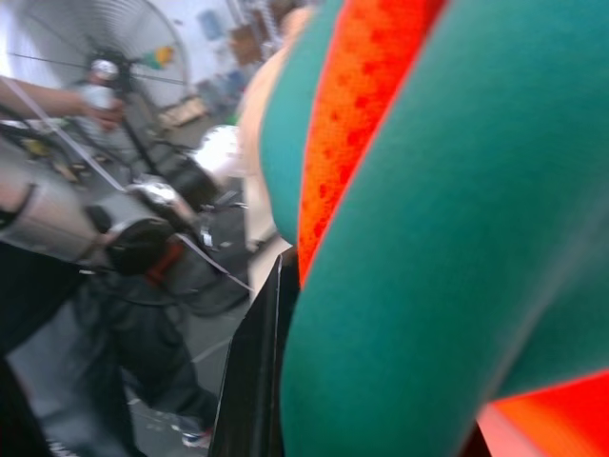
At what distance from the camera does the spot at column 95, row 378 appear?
63 cm
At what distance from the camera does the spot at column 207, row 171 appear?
42 cm
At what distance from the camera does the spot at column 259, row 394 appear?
6 cm
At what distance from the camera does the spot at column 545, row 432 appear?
14 cm
